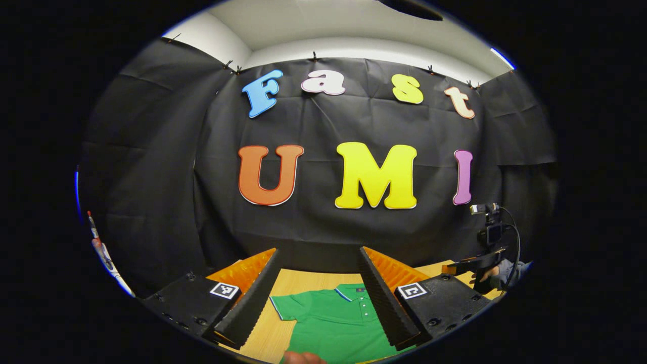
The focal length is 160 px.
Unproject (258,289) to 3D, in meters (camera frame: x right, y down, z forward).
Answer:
(-0.040, 0.075, 0.076)

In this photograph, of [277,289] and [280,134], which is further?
[280,134]

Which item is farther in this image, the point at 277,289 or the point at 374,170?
the point at 374,170

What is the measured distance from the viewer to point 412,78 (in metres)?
0.62

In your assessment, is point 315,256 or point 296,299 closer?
point 296,299

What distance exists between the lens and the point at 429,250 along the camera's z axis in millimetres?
554

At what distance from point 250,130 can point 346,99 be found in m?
0.50

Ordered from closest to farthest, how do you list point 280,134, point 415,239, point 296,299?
point 296,299
point 415,239
point 280,134

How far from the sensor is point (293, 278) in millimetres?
529

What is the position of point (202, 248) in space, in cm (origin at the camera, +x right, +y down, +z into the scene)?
(-59.2, 35.9, 58.4)

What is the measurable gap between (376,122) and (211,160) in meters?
0.79

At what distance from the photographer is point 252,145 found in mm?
680

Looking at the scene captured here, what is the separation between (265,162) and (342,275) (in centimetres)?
64.6

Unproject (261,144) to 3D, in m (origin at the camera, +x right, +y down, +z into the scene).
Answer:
(-0.280, -0.212, 0.685)

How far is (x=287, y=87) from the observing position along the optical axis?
70.8 centimetres

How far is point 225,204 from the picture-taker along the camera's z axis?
2.029 feet

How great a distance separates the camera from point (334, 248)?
60.9 centimetres

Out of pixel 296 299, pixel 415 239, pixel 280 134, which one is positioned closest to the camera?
pixel 296 299

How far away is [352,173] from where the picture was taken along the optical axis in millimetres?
619

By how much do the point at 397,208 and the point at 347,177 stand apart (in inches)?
9.72

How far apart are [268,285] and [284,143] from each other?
0.66m

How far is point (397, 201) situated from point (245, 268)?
0.61 meters

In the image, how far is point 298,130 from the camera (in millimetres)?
676
